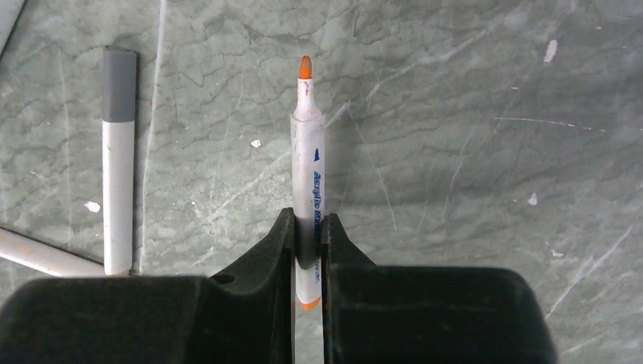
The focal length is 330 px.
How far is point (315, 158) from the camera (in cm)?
12.8
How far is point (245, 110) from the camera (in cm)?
14.7
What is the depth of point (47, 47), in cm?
14.1
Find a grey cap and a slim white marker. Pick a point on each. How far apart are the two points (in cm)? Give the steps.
Grey cap: pixel (117, 83), depth ≈ 13.7 cm
Slim white marker: pixel (308, 166), depth ≈ 12.9 cm
Offset in the image plane ≈ 8.8 cm
Depth offset = 13.7 - 12.9 = 0.8 cm
Distance = √(offset in the image plane² + depth offset²) = √(8.8² + 0.8²) = 8.8 cm
